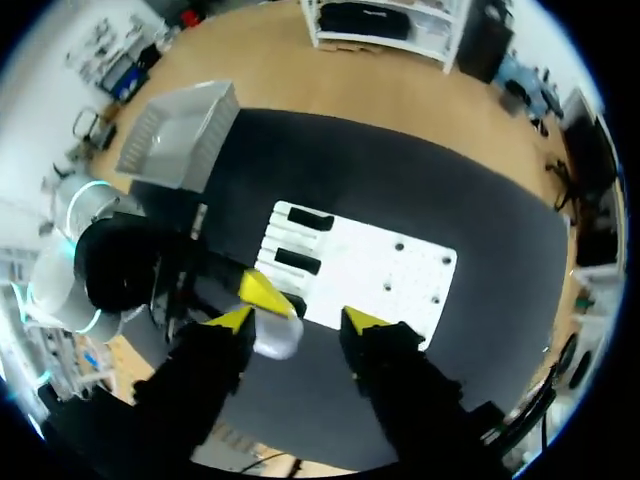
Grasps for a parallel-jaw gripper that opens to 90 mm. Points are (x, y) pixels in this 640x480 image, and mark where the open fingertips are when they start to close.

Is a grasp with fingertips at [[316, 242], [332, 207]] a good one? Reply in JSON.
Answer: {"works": true}

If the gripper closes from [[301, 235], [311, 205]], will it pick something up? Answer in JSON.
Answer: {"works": true}

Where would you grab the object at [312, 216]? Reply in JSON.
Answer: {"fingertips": [[308, 235], [316, 208]]}

